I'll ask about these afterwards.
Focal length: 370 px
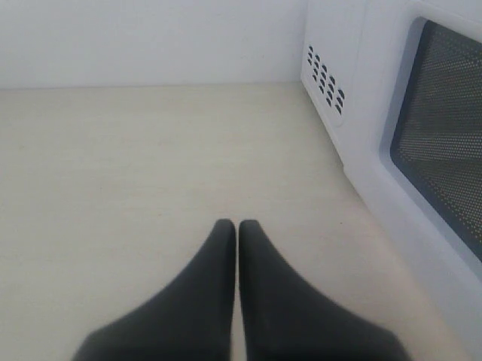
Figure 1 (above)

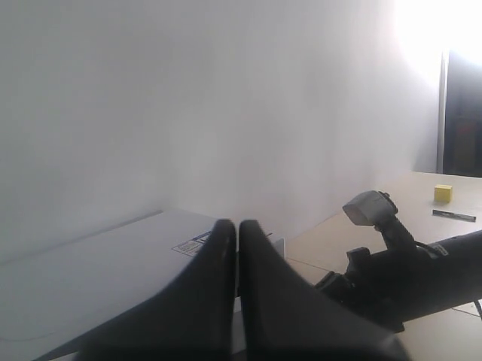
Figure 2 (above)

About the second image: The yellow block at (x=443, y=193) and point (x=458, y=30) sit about 55.0 inches from each other.
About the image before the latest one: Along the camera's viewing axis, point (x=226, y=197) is 16.9 inches out.
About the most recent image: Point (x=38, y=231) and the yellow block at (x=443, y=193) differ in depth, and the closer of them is point (x=38, y=231).
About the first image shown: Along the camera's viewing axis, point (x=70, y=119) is 23.4 inches out.
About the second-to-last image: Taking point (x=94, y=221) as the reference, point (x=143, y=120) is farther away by 7.5 inches.
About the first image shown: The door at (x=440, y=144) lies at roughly 11.2 inches from the camera.
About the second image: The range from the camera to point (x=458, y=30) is 96.7 inches.
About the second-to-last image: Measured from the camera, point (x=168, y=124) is 22.8 inches away.
